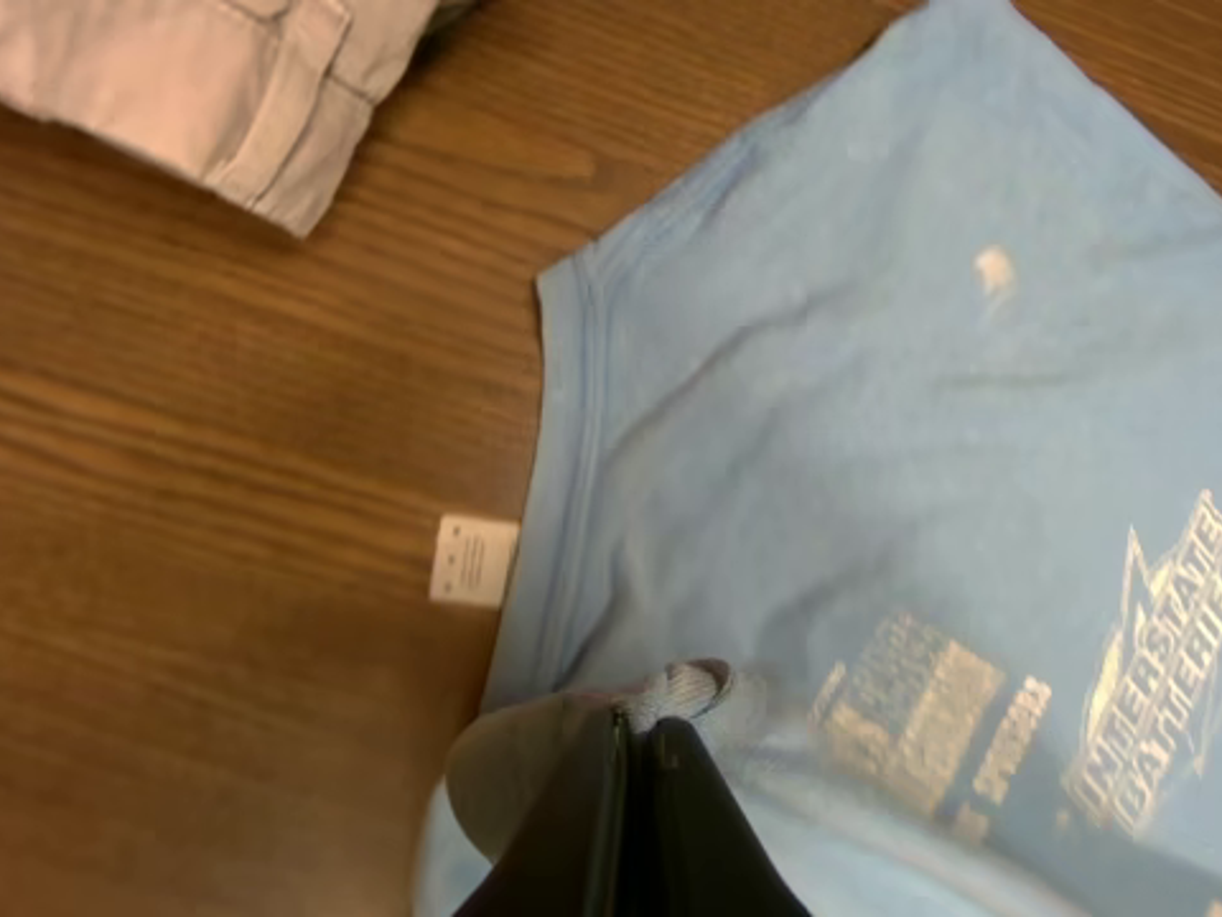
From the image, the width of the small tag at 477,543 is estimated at 0.9 in.
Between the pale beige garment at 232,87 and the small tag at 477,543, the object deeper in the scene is the small tag.
